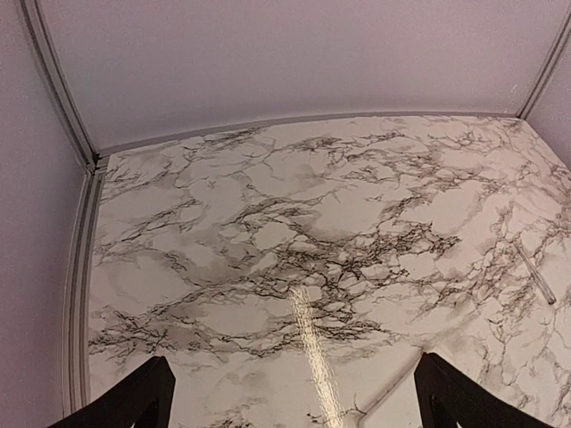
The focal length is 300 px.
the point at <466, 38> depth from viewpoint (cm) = 51.2
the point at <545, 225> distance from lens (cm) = 45.7
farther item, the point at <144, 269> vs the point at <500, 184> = point at <500, 184>
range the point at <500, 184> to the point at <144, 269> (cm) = 65.2
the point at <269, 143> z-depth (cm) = 52.3
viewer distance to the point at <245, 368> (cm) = 30.3
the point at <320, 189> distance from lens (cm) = 46.4
